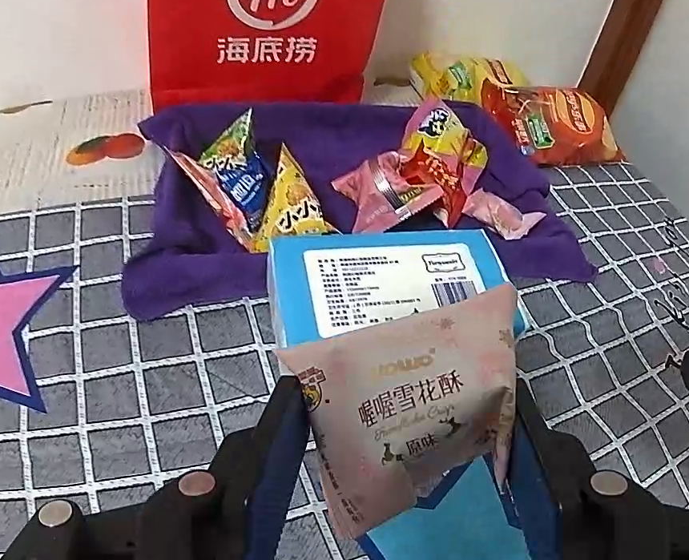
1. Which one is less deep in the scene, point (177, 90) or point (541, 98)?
Point (177, 90).
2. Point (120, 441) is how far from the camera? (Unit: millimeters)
267 mm.
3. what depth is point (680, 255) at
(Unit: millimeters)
475 mm.
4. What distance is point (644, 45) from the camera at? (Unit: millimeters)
638 mm.
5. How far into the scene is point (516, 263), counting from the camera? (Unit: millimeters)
399 mm.
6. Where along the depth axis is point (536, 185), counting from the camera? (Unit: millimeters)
440 mm.
